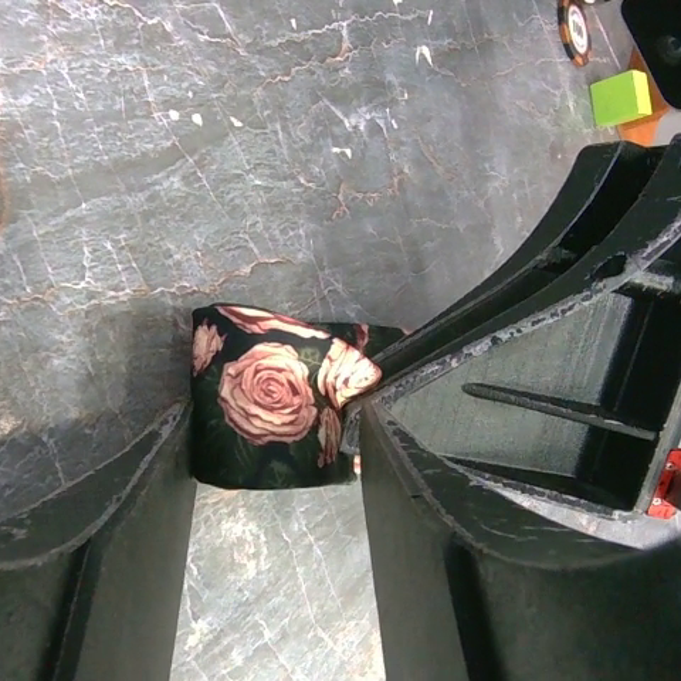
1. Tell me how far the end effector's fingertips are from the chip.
12.4in
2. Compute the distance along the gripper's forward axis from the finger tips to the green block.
10.0in
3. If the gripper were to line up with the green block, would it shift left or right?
right
